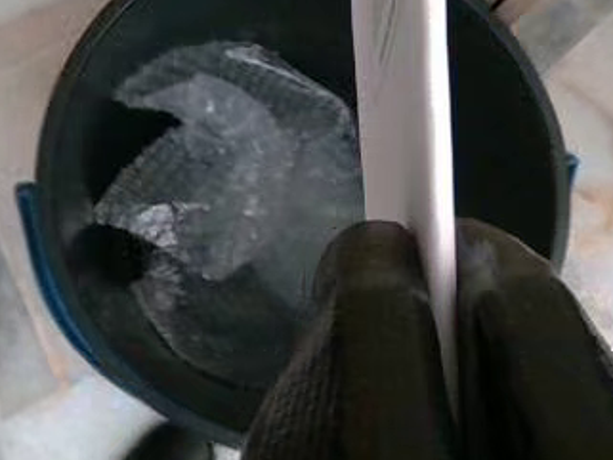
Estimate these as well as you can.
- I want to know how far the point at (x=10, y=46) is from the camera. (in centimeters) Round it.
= 67
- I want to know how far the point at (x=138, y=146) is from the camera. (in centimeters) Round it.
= 53
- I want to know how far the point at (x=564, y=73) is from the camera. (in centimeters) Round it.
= 74
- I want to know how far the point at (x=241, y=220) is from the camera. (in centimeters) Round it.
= 59
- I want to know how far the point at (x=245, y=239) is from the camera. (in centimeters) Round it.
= 58
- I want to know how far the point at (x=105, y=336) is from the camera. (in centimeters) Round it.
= 43
